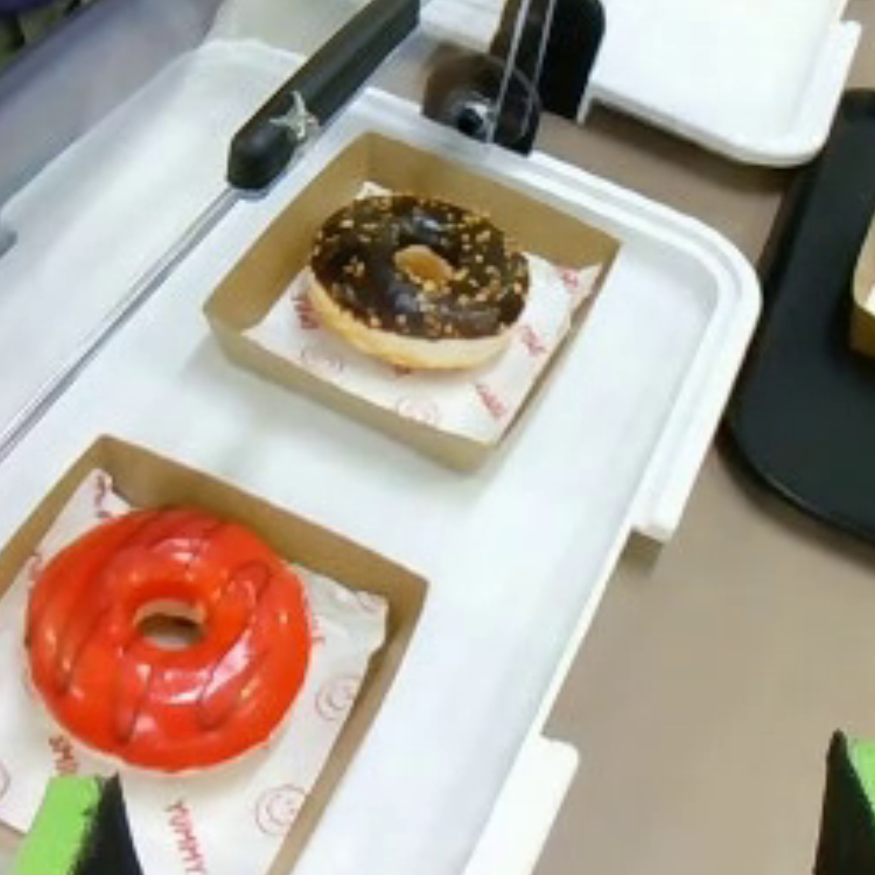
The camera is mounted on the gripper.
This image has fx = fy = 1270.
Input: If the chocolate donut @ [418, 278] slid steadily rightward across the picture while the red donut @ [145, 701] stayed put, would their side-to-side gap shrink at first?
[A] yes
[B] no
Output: [B] no
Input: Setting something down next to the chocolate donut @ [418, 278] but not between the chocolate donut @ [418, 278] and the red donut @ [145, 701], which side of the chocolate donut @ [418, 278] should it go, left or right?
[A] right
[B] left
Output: [A] right
